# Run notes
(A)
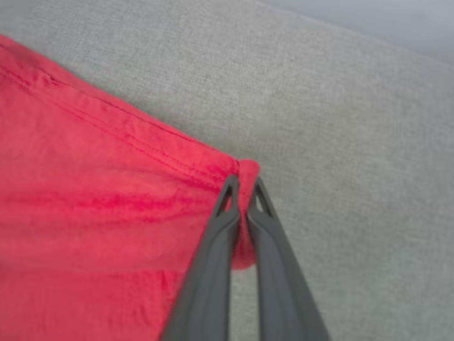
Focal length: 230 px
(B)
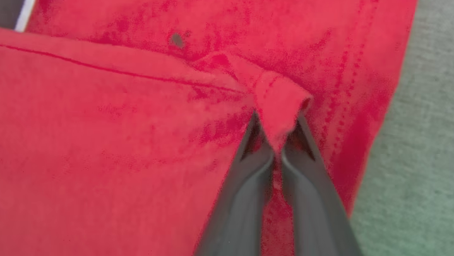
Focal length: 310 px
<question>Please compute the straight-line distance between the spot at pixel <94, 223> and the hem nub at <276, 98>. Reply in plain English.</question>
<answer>Looks like 8.0 cm.</answer>
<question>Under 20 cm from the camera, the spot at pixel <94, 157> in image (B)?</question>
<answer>Yes.</answer>
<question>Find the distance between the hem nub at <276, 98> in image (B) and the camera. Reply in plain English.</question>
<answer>9.3 cm.</answer>
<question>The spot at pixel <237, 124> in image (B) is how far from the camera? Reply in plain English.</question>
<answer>About 10.5 cm from the camera.</answer>
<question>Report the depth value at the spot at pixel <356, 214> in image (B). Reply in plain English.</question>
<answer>The depth is 9.6 cm.</answer>
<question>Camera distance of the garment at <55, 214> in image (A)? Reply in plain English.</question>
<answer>About 18.5 cm.</answer>
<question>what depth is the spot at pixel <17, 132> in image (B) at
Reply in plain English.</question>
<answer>13.1 cm or so.</answer>
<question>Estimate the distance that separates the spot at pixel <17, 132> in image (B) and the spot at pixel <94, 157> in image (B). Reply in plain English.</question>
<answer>Approximately 3.5 cm.</answer>
